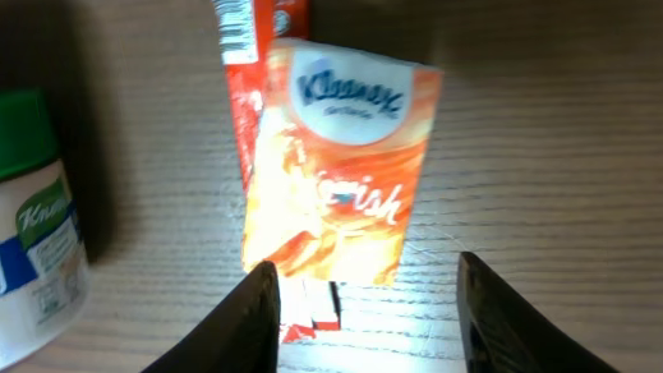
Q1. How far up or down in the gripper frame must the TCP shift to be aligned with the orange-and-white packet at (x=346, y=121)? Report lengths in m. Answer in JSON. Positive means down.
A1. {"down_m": -0.030}

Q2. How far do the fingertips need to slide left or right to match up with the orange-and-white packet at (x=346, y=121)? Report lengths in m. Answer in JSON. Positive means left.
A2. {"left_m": 0.003}

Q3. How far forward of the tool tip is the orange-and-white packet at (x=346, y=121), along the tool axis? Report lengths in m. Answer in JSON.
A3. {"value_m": 0.031}

